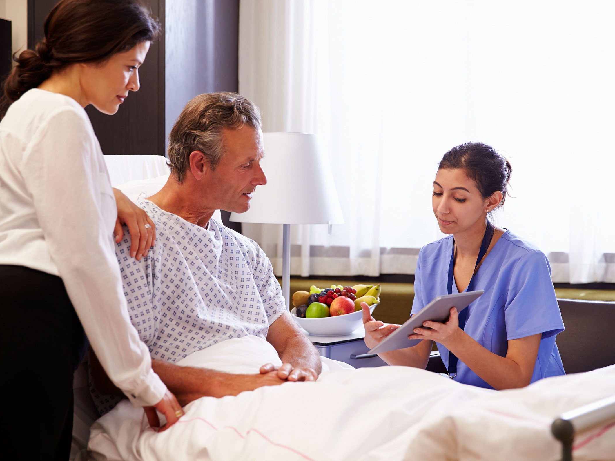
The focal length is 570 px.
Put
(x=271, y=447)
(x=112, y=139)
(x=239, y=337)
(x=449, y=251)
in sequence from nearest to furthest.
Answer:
(x=271, y=447), (x=239, y=337), (x=449, y=251), (x=112, y=139)

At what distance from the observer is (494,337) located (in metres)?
1.78

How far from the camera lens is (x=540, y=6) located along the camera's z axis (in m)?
2.84

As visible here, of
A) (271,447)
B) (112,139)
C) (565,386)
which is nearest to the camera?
(565,386)

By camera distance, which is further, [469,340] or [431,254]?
[431,254]

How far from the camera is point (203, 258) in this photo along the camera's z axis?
5.25 feet

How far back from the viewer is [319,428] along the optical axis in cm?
104

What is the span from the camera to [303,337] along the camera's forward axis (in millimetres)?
1760

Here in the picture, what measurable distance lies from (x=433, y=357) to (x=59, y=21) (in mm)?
1602

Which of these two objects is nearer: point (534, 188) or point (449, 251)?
point (449, 251)

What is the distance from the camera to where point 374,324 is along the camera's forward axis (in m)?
1.79

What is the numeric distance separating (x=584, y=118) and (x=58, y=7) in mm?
2445

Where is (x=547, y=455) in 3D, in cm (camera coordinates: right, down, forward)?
(32, 30, 77)

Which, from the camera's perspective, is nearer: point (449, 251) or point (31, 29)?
point (449, 251)

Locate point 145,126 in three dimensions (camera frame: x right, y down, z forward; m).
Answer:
(-0.78, -0.51, 2.77)

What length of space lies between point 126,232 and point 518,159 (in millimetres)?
2142

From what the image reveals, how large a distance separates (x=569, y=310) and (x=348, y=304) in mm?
864

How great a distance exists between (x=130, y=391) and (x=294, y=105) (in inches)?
93.2

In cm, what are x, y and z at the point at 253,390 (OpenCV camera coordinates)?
(-12, 36, 130)

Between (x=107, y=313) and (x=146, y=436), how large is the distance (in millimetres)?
334

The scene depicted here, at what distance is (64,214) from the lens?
1017 mm

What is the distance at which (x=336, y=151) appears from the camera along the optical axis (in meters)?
3.18

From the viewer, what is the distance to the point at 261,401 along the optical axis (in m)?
1.18
